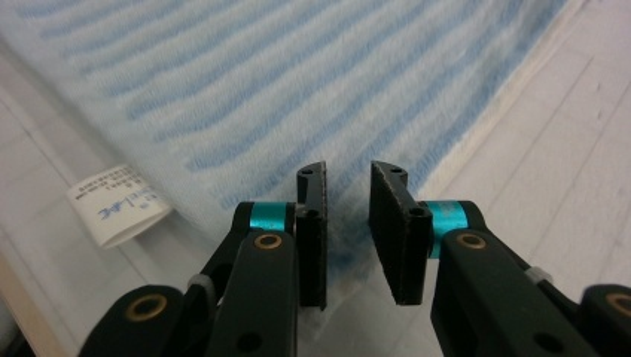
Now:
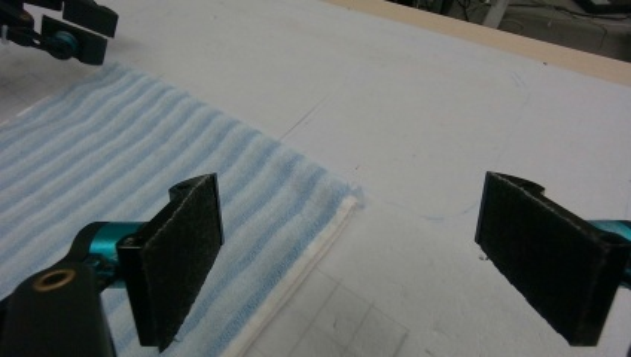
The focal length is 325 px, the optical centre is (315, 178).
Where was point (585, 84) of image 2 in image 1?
out of view
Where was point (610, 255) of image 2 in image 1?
on the gripper
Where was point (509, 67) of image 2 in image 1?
out of view
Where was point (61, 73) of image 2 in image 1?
out of view
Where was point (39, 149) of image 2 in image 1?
out of view
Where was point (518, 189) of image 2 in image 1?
on the gripper
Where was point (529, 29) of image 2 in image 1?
out of view
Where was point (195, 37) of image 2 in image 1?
out of view
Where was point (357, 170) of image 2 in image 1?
out of view
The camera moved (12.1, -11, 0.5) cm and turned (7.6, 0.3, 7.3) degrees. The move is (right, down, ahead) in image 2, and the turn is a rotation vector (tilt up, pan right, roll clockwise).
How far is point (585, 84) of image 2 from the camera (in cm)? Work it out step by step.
Match in image 1: out of view, so can't triangulate
Depth: about 25.6 cm
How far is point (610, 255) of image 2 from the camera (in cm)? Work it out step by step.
Match in image 1: it moves with the camera, so can't triangulate
Depth: about 6.0 cm
